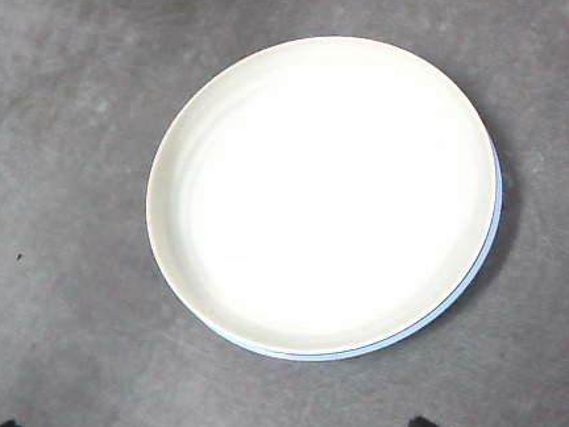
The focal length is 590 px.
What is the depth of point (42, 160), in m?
0.47
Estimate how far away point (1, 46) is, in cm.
53.1
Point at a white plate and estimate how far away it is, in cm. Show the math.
Pixel: (323, 194)
Endpoints: (164, 278), (481, 120)
Apparent span = sqrt((481 - 164)^2 + (278 - 120)^2) = 354 px
Physical span: about 20.4 cm
Depth = focal length * physical span / apparent span = 590 * 20.4 / 354 = 34.0 cm
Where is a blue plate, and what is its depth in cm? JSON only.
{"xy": [490, 239], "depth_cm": 31.7}
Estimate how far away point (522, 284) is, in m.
0.33
